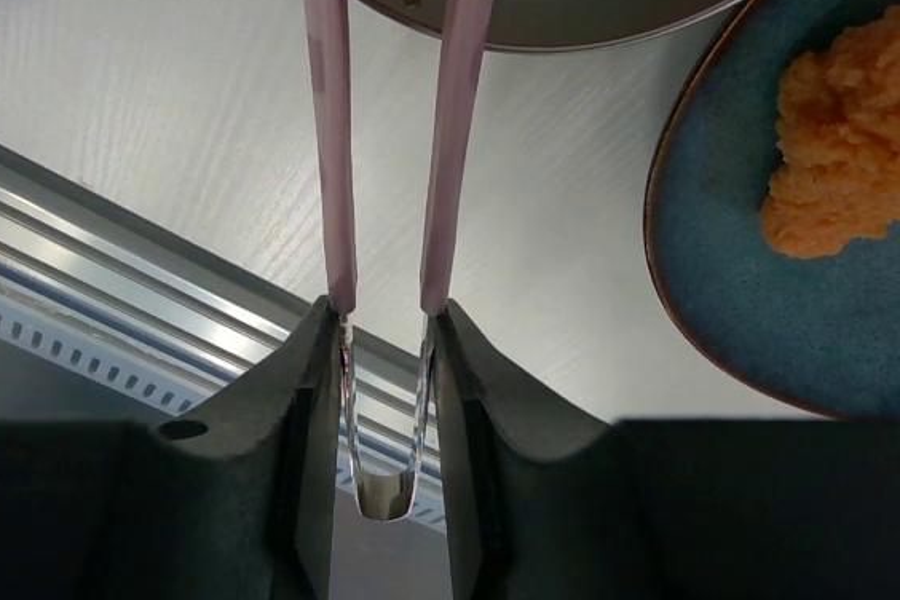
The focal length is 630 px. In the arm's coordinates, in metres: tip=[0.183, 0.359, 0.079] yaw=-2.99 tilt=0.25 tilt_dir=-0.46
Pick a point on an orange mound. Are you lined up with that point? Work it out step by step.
Orange mound: pixel (844, 155)
Where the gripper would land: (434, 143)
Gap right in the image: about 0.092 m
Gap up in the image: about 0.038 m
Image right, in the arm's axes = (cos(yaw), sin(yaw)) = (cos(-2.99), sin(-2.99)) = (-0.989, -0.151)
Image up, in the arm's axes = (-sin(yaw), cos(yaw)) = (0.151, -0.989)
Move = gap right * image right + gap up * image up = 0.092 * (-0.989, -0.151) + 0.038 * (0.151, -0.989) = (-0.085, -0.051) m
Goal = tip + move = (0.183, 0.359) + (-0.085, -0.051) = (0.098, 0.308) m
Length of the move = sqrt((-0.085)^2 + (-0.051)^2) = 0.099 m
Lined up (within 0.02 m)? 0.099 >= 0.02, so no
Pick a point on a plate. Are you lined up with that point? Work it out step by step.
Plate: pixel (725, 267)
Where the gripper would land: (434, 143)
Gap right in the image: about 0.092 m
Gap up in the image: about -0.020 m
Image right, in the arm's axes = (cos(yaw), sin(yaw)) = (cos(-2.99), sin(-2.99)) = (-0.989, -0.151)
Image up, in the arm's axes = (-sin(yaw), cos(yaw)) = (0.151, -0.989)
Move = gap right * image right + gap up * image up = 0.092 * (-0.989, -0.151) + (-0.020) * (0.151, -0.989) = (-0.094, 0.006) m
Goal = tip + move = (0.183, 0.359) + (-0.094, 0.006) = (0.089, 0.365) m
Length of the move = sqrt((-0.094)^2 + 0.006^2) = 0.094 m
Lined up (within 0.02 m)? 0.094 >= 0.02, so no
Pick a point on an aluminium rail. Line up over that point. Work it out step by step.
Aluminium rail: pixel (39, 251)
Where the gripper would land: (434, 143)
Gap right in the image: about -0.177 m
Gap up in the image: about -0.081 m
Image right, in the arm's axes = (cos(yaw), sin(yaw)) = (cos(-2.99), sin(-2.99)) = (-0.989, -0.151)
Image up, in the arm's axes = (-sin(yaw), cos(yaw)) = (0.151, -0.989)
Move = gap right * image right + gap up * image up = -0.177 * (-0.989, -0.151) + (-0.081) * (0.151, -0.989) = (0.163, 0.107) m
Goal = tip + move = (0.183, 0.359) + (0.163, 0.107) = (0.346, 0.466) m
Length of the move = sqrt(0.163^2 + 0.107^2) = 0.195 m
Already lined up (within 0.02 m)? 0.195 >= 0.02, so no
